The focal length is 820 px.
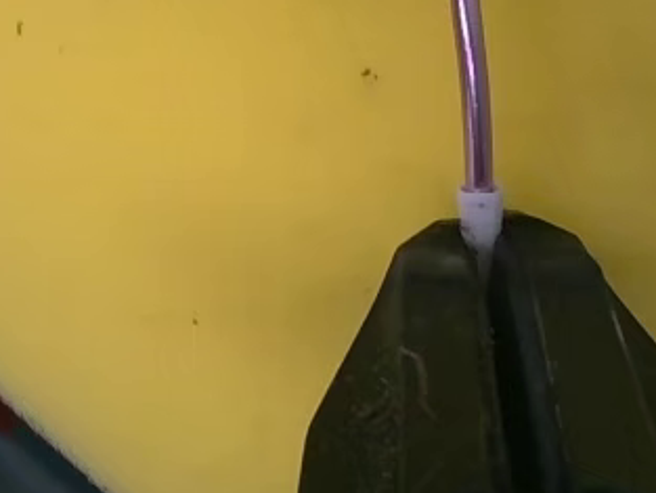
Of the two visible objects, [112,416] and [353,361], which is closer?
[353,361]

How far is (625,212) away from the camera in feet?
0.318

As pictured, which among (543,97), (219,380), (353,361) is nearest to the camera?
(353,361)

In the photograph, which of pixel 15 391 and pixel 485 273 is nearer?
pixel 485 273

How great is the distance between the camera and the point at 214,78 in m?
0.105

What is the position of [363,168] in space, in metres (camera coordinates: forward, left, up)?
(0.103, -0.005, 0.010)

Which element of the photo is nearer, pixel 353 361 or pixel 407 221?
pixel 353 361

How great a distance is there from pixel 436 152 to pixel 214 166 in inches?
1.15

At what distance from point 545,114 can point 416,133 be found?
0.053 feet

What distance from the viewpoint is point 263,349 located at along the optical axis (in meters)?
0.114

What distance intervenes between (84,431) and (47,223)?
0.102 feet

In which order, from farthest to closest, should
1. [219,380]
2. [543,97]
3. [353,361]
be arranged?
[219,380] → [543,97] → [353,361]

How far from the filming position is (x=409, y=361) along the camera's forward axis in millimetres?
71

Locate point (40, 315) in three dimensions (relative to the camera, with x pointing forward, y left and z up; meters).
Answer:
(0.121, 0.040, -0.009)

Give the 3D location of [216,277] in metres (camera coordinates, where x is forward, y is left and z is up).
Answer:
(0.112, 0.015, -0.004)

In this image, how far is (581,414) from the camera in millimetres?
65

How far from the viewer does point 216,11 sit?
4.02 inches

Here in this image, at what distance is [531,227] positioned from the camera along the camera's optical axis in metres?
0.089

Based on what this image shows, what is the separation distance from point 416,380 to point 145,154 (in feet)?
0.185

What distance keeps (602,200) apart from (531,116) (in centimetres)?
1.4

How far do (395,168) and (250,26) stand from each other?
2.6cm

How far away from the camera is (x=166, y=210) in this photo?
0.365ft

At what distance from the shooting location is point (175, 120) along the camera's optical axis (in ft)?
0.352
